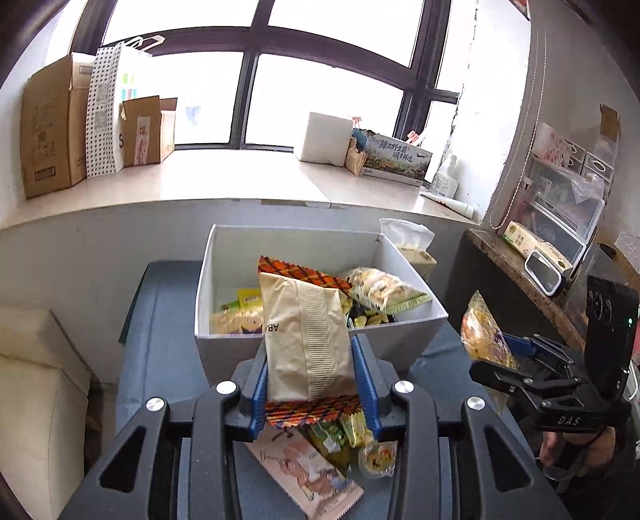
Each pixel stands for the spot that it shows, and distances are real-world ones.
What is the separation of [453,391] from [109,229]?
678 mm

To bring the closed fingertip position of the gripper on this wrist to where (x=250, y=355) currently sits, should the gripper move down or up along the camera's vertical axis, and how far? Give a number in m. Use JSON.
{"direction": "down", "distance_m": 0.039}

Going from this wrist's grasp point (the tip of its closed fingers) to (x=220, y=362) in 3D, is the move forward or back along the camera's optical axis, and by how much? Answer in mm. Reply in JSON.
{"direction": "forward", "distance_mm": 84}

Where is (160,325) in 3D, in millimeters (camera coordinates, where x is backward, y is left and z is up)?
(-315, 237, -74)

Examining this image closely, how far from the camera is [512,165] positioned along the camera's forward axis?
0.532m

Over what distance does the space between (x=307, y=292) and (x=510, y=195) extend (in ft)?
2.776

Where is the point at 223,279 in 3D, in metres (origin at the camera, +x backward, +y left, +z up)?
(-0.392, 0.156, -0.003)

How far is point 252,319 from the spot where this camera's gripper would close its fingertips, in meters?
0.179

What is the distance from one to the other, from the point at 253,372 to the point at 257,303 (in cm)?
27.1

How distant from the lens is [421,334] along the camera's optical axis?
0.918 feet

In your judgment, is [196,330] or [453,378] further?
[453,378]

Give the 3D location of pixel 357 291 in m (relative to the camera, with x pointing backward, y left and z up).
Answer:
(-0.363, -0.062, -0.020)

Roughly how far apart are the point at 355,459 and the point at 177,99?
1076 millimetres

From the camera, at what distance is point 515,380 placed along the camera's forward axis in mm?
122

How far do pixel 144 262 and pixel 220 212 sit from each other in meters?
0.198

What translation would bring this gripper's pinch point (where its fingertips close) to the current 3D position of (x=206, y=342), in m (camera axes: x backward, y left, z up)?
(-0.062, 0.094, -0.021)

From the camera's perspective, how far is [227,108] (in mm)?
724

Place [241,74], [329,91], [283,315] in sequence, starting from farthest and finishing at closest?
1. [329,91]
2. [241,74]
3. [283,315]

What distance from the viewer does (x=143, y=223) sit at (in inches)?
14.62

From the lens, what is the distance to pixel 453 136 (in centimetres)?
70.8

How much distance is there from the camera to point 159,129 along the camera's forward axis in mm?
495

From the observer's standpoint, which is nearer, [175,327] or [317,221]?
[175,327]

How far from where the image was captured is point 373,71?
2.393ft

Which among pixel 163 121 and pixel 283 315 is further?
pixel 163 121

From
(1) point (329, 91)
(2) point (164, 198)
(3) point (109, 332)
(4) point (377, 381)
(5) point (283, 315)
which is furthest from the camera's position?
(1) point (329, 91)

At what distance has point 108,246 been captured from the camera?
0.362 m

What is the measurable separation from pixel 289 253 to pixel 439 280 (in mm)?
598
